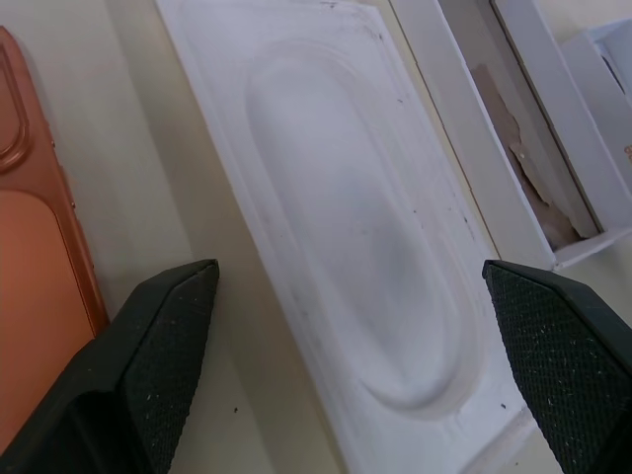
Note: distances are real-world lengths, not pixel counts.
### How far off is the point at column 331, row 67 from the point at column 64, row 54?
~8.8 centimeters

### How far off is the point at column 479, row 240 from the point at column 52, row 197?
~15.2 centimeters

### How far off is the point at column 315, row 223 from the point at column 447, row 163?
~8.3 centimeters

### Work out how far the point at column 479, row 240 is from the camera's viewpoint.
~16.6 centimeters

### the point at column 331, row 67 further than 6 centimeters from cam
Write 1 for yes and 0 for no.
1

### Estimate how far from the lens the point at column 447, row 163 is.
~17.1 centimeters

